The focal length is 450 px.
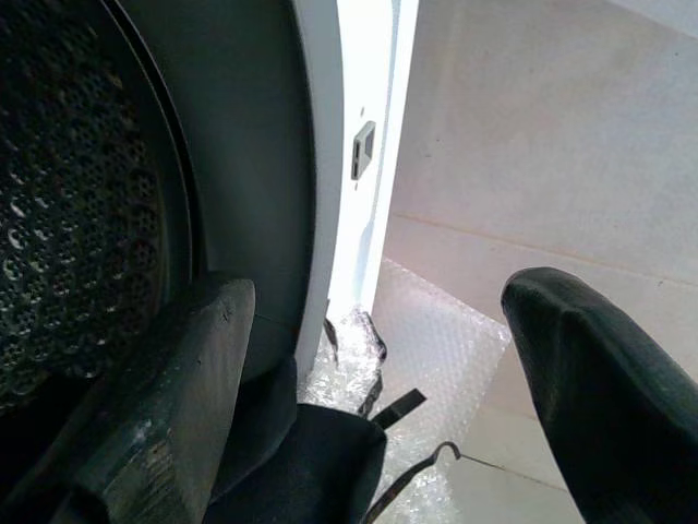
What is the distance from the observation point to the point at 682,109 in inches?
12.86

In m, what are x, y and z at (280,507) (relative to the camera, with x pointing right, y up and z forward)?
(-0.031, -0.104, 0.186)

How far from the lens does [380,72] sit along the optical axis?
20.8 cm

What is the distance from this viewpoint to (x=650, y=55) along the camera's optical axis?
31.1 centimetres

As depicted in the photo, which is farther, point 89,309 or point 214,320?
point 89,309

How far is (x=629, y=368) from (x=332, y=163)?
152 millimetres

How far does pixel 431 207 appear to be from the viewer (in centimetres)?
43.0

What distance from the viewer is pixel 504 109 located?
1.179 feet

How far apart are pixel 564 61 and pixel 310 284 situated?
262 mm

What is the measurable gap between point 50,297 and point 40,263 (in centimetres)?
3.4

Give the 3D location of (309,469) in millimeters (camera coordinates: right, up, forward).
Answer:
(-20, -94, 199)

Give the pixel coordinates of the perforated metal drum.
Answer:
(75, 206)

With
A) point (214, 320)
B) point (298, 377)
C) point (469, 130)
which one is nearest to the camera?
point (214, 320)

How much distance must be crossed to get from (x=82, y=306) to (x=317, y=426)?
1.049ft

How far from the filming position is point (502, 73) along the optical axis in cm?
34.4

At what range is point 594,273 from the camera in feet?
1.413

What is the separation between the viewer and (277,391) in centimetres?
20.6

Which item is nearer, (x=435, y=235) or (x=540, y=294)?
(x=540, y=294)
